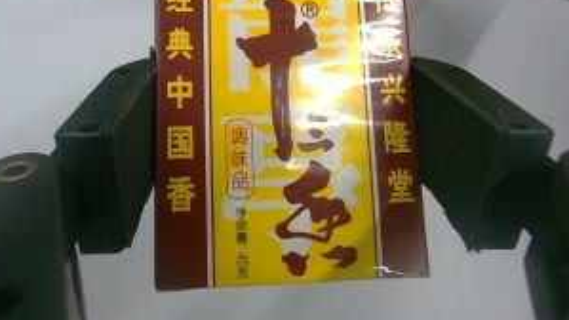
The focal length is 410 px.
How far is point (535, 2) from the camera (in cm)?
36.2
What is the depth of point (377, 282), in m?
0.19
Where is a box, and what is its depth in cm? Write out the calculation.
Pixel: (288, 185)
Edges: (156, 86), (409, 80)
Apparent size = sqrt((409 - 156)^2 + (86 - 80)^2) = 253 px
Real size ≈ 5.2 cm
Depth = focal length * real size / apparent size = 410 * 5.2 / 253 = 8.4 cm
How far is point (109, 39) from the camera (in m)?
0.26
